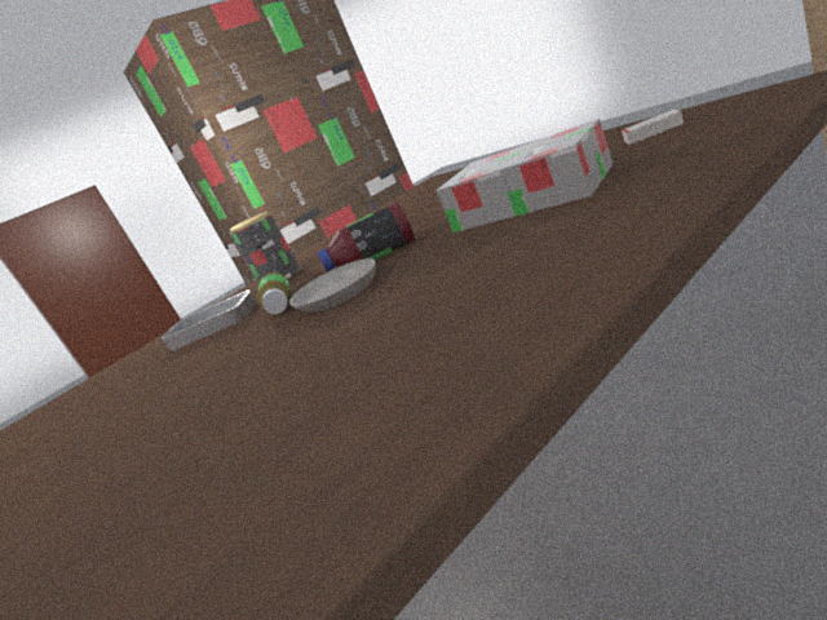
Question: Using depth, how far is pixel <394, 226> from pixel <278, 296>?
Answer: 17.8 cm.

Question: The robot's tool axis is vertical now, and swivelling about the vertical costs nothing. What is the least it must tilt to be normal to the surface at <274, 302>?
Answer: 90°.

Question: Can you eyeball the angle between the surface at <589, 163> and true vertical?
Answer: 0°.

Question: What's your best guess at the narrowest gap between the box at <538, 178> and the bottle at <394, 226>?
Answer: 5.3 cm.

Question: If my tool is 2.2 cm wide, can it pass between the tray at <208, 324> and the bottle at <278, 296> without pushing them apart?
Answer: Yes.

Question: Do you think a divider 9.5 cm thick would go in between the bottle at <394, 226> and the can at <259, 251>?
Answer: Yes.

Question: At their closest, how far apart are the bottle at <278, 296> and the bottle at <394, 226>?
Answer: 5.4 cm.

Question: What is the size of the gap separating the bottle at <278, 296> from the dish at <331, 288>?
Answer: 0.9 cm.

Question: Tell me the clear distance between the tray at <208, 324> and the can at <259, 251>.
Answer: 4.8 cm.

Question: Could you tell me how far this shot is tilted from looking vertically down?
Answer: 71°.

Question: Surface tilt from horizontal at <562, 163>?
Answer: 90°.

